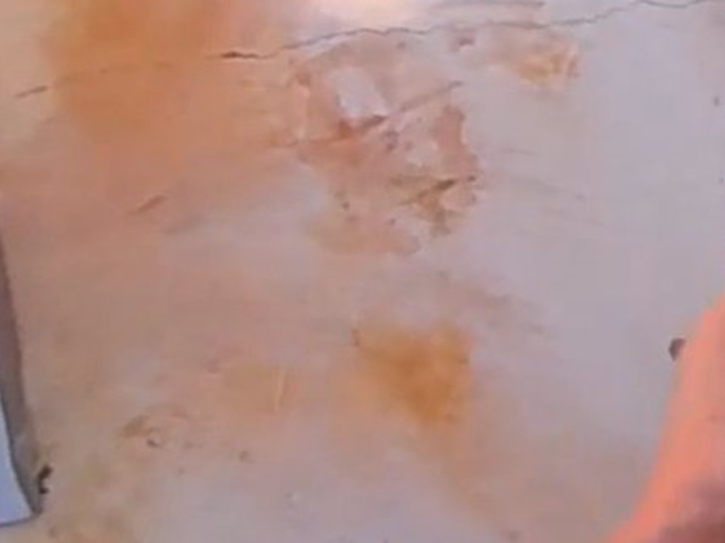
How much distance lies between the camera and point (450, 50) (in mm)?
910

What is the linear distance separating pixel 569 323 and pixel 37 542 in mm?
397

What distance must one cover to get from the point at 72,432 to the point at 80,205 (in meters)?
0.16

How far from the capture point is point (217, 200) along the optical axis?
923 millimetres

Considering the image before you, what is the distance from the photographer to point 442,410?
0.86m

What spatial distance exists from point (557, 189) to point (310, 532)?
0.30 meters

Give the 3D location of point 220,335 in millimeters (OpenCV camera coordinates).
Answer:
(-98, 46, 903)

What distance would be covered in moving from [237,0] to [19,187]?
0.21 m

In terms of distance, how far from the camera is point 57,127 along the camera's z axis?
94.9 centimetres

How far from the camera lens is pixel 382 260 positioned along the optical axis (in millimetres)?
892

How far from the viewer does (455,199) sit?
2.935 ft

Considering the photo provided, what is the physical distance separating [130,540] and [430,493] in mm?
211

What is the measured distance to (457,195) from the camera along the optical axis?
0.90 metres

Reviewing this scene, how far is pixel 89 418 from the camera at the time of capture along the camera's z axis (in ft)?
2.95

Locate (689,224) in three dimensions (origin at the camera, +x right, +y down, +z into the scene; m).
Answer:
(0.245, -0.036, 0.865)

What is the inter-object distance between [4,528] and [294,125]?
1.132ft

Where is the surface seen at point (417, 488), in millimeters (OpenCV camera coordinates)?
(41, 154, 853)

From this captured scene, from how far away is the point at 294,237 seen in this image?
90.7 centimetres
